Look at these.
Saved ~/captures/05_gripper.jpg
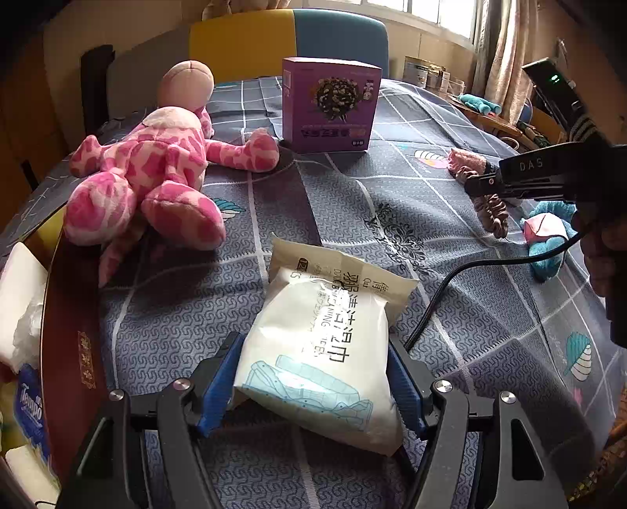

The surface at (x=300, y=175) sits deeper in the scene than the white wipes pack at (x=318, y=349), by 9.9 cm.
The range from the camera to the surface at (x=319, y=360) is 9.1 cm.
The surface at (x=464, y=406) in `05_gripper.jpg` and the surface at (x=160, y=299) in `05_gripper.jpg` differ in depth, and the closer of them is the surface at (x=464, y=406) in `05_gripper.jpg`.
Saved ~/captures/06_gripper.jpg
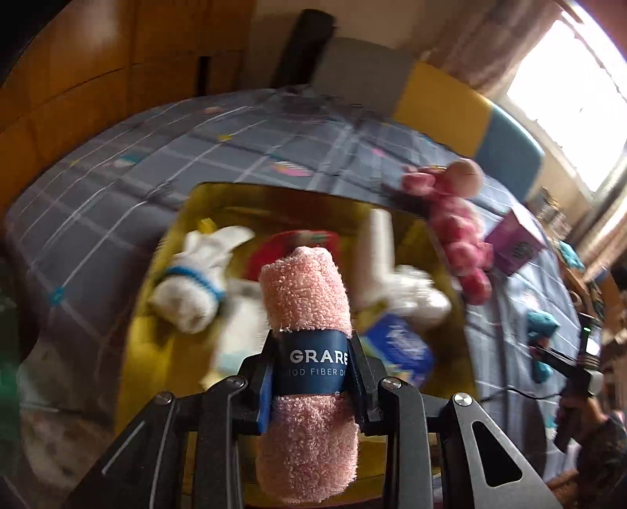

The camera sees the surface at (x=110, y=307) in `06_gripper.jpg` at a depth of 17.3 cm.
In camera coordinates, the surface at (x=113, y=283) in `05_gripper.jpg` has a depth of 14.2 cm.
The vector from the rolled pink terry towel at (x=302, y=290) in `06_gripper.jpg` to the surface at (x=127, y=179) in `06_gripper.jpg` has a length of 37.6 cm.
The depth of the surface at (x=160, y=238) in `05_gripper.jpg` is 16.8 cm.
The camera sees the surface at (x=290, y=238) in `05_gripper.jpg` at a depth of 16.7 cm.
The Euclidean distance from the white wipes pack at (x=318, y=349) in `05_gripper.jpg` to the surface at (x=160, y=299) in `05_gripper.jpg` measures 10.8 cm.
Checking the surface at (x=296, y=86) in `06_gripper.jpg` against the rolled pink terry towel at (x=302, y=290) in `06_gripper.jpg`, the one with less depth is the rolled pink terry towel at (x=302, y=290) in `06_gripper.jpg`.
